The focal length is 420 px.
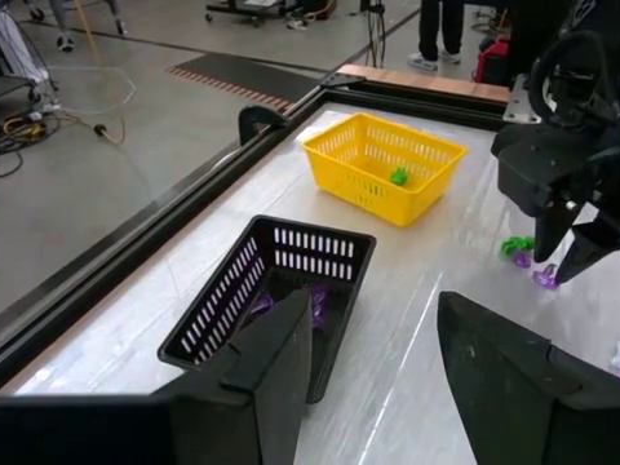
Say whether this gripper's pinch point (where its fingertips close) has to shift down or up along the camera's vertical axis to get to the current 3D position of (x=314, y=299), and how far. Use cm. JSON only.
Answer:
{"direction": "down", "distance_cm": 3.8}

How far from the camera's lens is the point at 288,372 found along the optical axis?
7.5 centimetres

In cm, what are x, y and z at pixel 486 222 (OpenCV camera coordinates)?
(18.9, -1.0, 43.6)

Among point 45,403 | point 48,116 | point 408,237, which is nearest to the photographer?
point 45,403

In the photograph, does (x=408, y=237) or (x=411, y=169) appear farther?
(x=411, y=169)

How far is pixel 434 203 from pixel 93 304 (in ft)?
1.166

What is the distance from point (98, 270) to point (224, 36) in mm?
3954

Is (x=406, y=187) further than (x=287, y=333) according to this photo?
Yes

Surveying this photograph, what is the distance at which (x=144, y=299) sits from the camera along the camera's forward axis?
0.384m

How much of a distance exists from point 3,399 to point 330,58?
355.4 centimetres

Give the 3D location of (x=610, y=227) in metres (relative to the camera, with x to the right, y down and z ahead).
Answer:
(0.211, -0.003, 0.278)

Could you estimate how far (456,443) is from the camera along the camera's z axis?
0.268 m

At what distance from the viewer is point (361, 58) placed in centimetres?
327.5

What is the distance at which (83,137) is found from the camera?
2.529 m

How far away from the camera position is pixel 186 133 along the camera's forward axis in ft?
8.157

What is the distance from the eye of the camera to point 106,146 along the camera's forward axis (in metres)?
2.432

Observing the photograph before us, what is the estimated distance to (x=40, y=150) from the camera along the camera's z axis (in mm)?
2431

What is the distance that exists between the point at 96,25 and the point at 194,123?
266.6cm

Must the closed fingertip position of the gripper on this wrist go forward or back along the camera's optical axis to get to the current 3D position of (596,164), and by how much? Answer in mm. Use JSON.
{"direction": "forward", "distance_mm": 142}

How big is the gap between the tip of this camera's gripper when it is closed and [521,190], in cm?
20.7

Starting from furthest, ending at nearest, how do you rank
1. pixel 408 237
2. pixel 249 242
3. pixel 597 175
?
pixel 408 237 > pixel 249 242 > pixel 597 175

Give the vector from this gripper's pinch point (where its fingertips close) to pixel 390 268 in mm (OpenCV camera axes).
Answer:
(59, 14, 285)

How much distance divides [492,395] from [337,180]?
1.290ft

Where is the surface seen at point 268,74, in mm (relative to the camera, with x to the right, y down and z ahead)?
(-306, -1172, 3132)

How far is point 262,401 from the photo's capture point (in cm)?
6.1

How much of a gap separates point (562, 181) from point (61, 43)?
15.050ft

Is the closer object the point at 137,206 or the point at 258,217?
the point at 258,217
